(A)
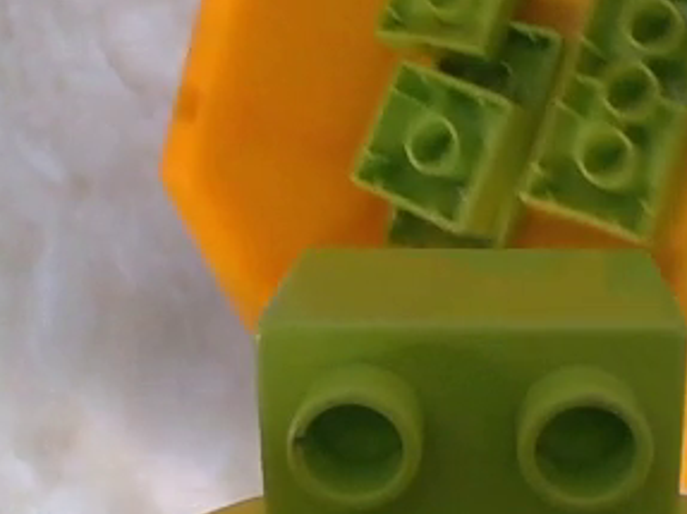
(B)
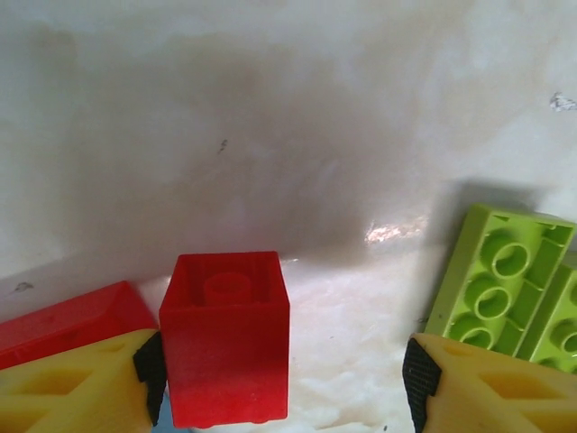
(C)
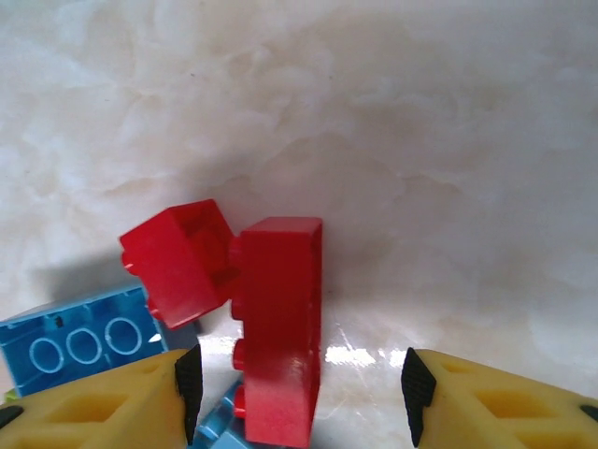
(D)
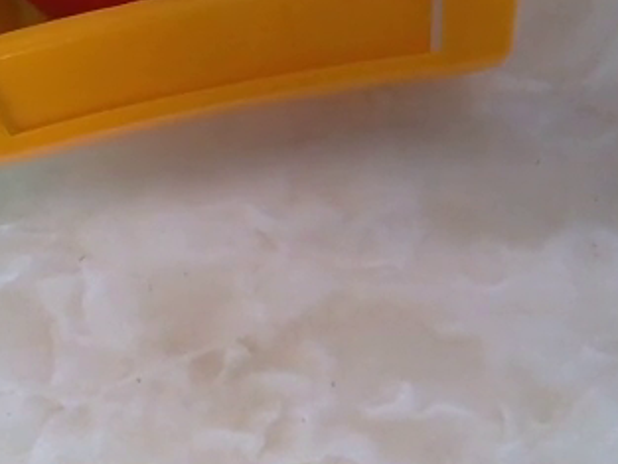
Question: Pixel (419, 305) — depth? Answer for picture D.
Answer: 18.8 centimetres

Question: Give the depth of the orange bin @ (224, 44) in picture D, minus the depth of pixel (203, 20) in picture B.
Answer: 5.5 centimetres

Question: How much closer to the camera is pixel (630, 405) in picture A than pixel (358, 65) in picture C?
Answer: 4.9 centimetres

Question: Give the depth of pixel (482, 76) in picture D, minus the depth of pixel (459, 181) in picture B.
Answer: 7.1 centimetres

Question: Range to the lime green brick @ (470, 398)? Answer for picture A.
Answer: 7.1 centimetres

